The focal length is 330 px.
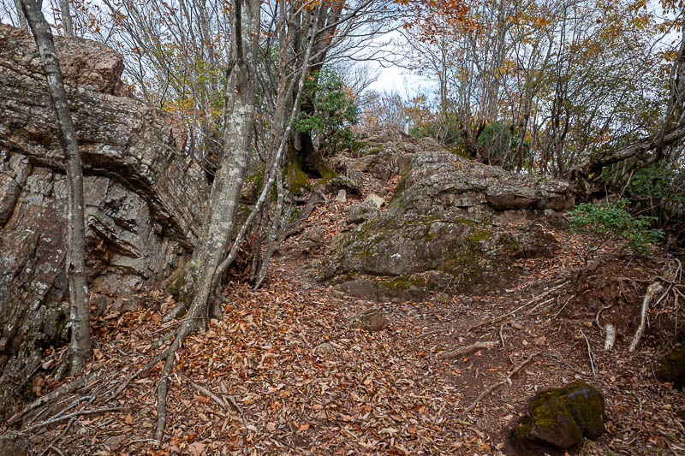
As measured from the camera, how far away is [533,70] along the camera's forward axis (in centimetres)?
1199

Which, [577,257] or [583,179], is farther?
[583,179]

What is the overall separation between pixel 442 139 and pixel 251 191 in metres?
15.6

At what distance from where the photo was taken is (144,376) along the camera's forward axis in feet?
12.8

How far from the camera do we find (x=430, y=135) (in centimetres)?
2350

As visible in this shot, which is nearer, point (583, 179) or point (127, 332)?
point (127, 332)

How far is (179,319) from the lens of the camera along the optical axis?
4871 mm

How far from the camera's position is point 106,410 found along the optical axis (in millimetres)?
3410

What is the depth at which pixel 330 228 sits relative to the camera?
34.2 ft

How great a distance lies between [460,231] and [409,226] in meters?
1.16

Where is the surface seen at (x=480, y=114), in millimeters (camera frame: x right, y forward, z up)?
(5909, 14234, 4866)

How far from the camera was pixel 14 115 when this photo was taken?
4.53m

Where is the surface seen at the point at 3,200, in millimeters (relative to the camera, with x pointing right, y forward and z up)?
(-4360, 4289, 353)

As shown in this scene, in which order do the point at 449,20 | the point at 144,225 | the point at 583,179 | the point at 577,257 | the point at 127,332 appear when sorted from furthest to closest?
the point at 449,20, the point at 583,179, the point at 577,257, the point at 144,225, the point at 127,332

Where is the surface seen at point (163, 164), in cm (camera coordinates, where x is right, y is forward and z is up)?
(-302, 561, 107)

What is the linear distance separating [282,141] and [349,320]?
3.39 m

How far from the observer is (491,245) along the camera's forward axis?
7.29 metres

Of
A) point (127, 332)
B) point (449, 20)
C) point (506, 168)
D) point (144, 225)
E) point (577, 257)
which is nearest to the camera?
point (127, 332)

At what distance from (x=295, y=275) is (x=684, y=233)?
7.93 metres

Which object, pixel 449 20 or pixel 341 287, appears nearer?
pixel 341 287

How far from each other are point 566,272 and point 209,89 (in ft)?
42.3

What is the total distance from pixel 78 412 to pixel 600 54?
14.9m

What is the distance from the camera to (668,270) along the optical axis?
4.95m
